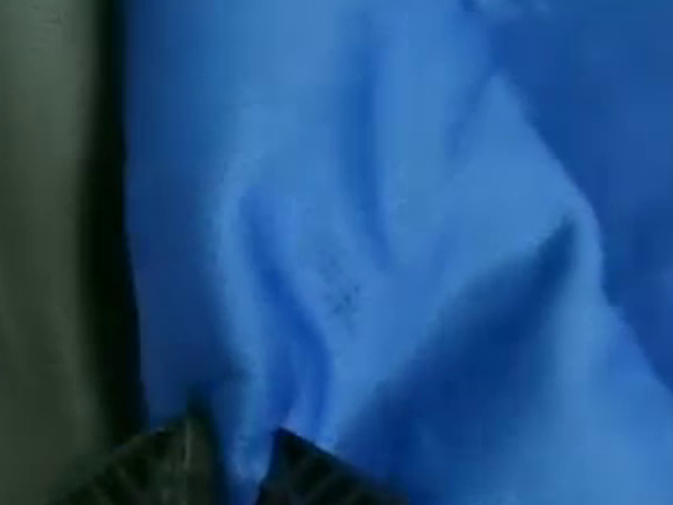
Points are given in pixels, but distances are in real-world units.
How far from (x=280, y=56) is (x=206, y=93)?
0.037 feet

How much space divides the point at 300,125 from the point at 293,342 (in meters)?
0.028

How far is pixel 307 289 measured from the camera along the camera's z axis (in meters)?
0.136

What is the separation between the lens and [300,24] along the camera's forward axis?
0.139 meters

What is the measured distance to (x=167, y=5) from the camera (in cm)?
13.7

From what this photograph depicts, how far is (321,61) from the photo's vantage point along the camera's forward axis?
140 millimetres

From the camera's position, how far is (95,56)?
0.145 metres

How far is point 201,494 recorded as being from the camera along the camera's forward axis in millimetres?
126

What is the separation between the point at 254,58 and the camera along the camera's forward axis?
135 millimetres

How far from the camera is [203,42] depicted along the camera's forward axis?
13.5 cm

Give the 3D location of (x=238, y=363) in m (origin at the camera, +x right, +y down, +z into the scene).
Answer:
(-0.012, 0.014, 0.128)

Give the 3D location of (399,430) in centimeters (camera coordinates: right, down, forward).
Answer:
(0.9, 2.5, 14.4)

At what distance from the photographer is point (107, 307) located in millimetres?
145

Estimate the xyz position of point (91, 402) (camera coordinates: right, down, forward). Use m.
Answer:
(-0.034, 0.021, 0.143)

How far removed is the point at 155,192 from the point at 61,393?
33 mm
